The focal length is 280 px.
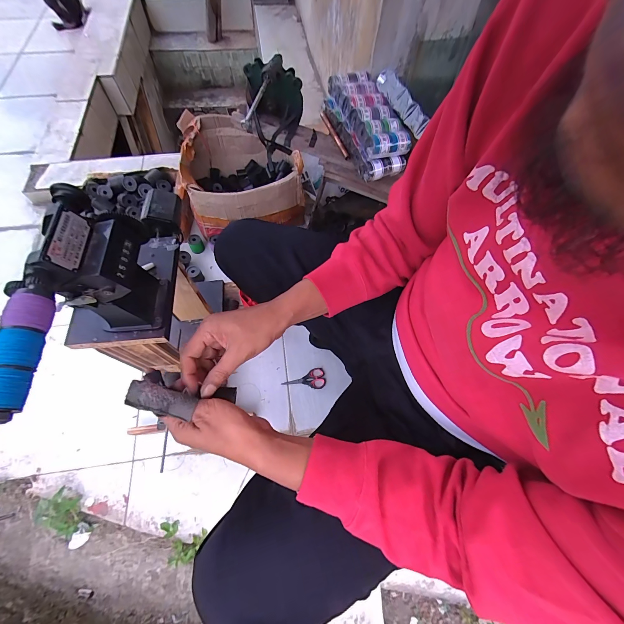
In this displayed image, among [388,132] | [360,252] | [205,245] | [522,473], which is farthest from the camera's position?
[205,245]

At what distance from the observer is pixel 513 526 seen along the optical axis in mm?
225

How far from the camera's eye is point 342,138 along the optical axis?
2.274 ft

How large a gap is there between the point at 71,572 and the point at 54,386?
43.3 cm

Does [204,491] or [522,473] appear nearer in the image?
[522,473]

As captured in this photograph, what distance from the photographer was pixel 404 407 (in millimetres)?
439

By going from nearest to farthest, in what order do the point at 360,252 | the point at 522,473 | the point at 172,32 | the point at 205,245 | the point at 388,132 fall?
the point at 522,473 → the point at 360,252 → the point at 388,132 → the point at 205,245 → the point at 172,32

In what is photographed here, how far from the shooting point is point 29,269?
0.284 metres

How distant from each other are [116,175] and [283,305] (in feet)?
3.040

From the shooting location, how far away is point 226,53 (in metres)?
2.034

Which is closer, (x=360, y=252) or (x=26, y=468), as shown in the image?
(x=360, y=252)

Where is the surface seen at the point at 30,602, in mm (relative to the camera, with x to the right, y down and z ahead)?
(-592, 611, 597)

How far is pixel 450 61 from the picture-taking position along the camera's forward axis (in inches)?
28.11

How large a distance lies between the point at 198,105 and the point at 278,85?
1898 millimetres

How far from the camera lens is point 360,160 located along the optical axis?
67.5 cm

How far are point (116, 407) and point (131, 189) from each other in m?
0.679

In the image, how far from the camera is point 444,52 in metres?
0.695

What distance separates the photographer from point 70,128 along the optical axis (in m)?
1.166

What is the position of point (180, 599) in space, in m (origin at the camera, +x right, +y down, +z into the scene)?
(-0.293, 0.638, 0.631)

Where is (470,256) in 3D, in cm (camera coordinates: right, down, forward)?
(15.7, -5.5, 28.1)

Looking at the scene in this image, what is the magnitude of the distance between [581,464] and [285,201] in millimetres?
877

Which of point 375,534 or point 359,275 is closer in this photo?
point 375,534

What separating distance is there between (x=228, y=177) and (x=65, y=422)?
897 mm
